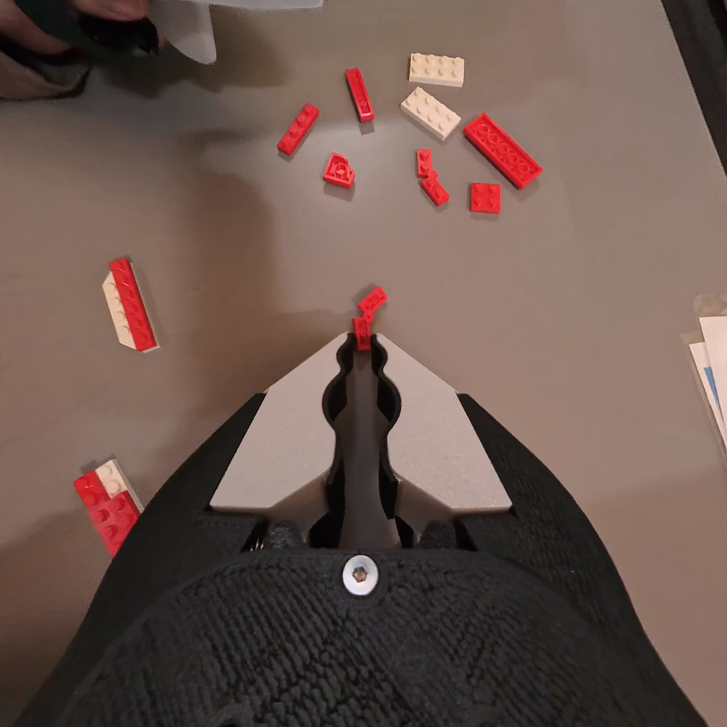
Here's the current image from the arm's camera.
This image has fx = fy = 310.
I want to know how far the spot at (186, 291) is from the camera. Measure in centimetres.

The camera is 15.7 centimetres from the spot at (186, 291).

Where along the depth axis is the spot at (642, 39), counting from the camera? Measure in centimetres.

Its depth is about 19.2 centimetres.

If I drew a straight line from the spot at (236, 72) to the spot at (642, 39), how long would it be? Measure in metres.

Somewhere around 0.253 metres.

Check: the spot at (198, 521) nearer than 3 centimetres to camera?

No.

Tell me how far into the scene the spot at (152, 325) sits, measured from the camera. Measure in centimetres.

Maybe 15.4 centimetres.

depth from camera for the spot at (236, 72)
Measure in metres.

Maybe 0.178 metres.

